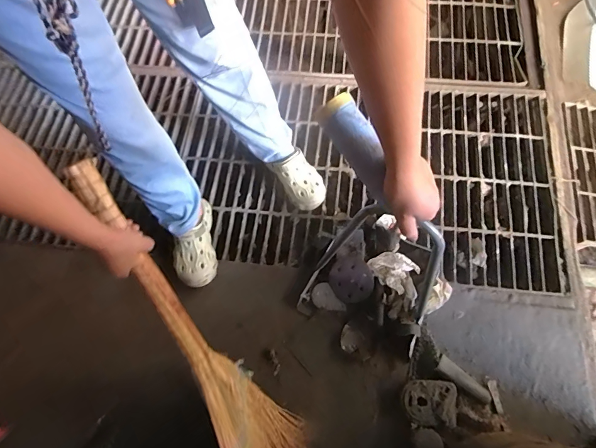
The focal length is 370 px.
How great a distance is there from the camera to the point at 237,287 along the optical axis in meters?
1.000

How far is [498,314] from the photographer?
0.948m

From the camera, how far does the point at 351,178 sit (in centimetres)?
111.7

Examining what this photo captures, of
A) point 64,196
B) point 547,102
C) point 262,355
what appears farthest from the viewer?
point 547,102

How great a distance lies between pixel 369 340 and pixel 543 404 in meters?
0.422

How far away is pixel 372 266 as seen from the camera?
0.912 m

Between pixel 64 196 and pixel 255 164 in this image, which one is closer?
pixel 64 196

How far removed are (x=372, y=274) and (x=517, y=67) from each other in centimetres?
91.4

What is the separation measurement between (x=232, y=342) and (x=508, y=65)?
1.253 m

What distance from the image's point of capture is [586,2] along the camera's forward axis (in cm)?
155.1

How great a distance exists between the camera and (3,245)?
1.077m

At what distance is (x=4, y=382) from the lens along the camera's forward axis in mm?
918

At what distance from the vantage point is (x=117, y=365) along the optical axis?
1001mm

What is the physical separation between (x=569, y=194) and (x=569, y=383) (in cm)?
53.7

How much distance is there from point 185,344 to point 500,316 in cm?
78.4

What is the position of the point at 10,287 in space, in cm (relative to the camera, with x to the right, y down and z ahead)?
(-81.5, 17.9, 103.5)

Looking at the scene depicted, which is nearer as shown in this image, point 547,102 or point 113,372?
point 113,372

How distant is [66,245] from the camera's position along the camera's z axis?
3.503 feet

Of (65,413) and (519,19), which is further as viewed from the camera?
(519,19)

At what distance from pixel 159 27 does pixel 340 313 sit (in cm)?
74.5

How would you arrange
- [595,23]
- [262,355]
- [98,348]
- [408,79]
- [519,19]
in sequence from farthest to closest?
[595,23] > [519,19] > [98,348] > [262,355] > [408,79]

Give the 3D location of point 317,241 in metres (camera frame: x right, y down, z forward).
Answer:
(0.055, 0.049, 1.043)

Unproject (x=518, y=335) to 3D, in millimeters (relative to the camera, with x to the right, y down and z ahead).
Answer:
(559, 281, 924)
